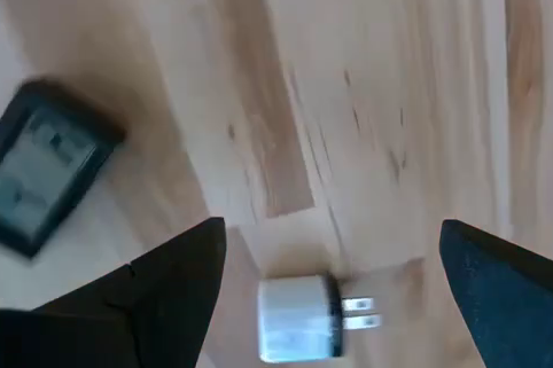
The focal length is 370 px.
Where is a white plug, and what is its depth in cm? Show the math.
Position in the image: (300, 319)
Endpoints: (315, 277), (321, 359)
Size in pixels = sqrt((321 - 315)^2 + (359 - 277)^2) = 82 px
True size ≈ 3.3 cm
Distance = focal length * true size / size in pixels = 370 * 3.3 / 82 = 14.9 cm
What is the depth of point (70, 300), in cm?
6.1
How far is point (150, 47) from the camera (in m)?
0.134
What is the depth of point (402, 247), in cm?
17.3
